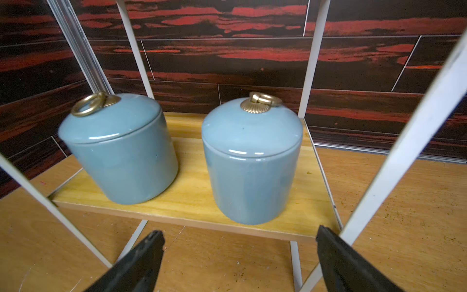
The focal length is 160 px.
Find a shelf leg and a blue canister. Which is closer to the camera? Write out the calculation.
Shelf leg: at (294, 253), depth ≈ 27.0 cm
Blue canister: at (252, 129), depth ≈ 10.4 cm
Comparison: 10.4 < 27.0
Answer: blue canister
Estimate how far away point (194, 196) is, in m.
0.169
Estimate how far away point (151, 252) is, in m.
0.085
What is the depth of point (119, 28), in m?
0.487
